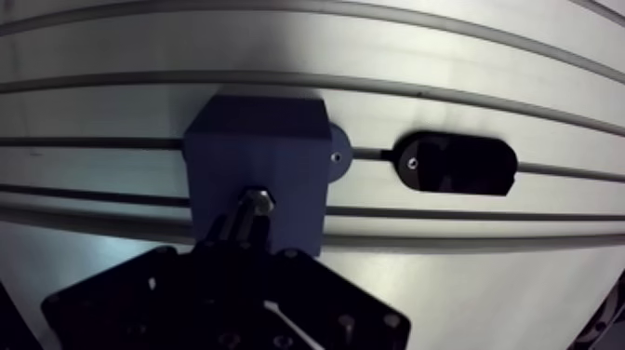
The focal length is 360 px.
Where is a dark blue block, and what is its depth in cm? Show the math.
Position in the image: (257, 138)
Endpoints: (187, 166), (328, 178)
Size in the image = √((328 - 187)² + (178 - 166)²) = 142 px
Physical size ≈ 7.3 cm
Distance = focal length × physical size / size in the image = 360 × 7.3 / 142 = 18.5 cm
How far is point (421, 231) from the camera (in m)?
0.29
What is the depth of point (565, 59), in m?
0.22
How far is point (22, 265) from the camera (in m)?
0.29
